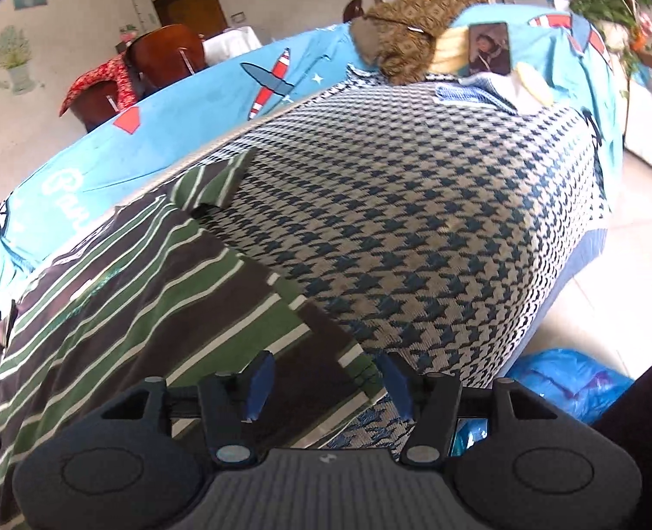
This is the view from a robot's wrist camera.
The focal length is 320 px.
Looking at this photo, what's the depth of the spot at (349, 214)?
A: 3.0 centimeters
B: 25.6 centimeters
C: 12.5 centimeters
D: 6.1 centimeters
Answer: B
Which is nearer in depth, the spot at (292, 430) or the spot at (415, 324)?
A: the spot at (292, 430)
B: the spot at (415, 324)
Answer: A
Is the spot at (285, 63) more remote from the camera than the spot at (529, 273)?
A: No
B: Yes
Answer: B
Of the spot at (127, 195) and the spot at (332, 413), which sits deeper in the scene?
A: the spot at (332, 413)
B: the spot at (127, 195)
Answer: B
Taking depth into account, what's the distance between the spot at (292, 430) and the spot at (529, 273)?
A: 45.8 centimeters
B: 31.2 centimeters
C: 67.1 centimeters
D: 21.3 centimeters
Answer: D
Please estimate how far the spot at (127, 195) lies from the spot at (349, 214).
A: 47.0 centimeters
B: 163.5 centimeters
C: 87.6 centimeters
Answer: A
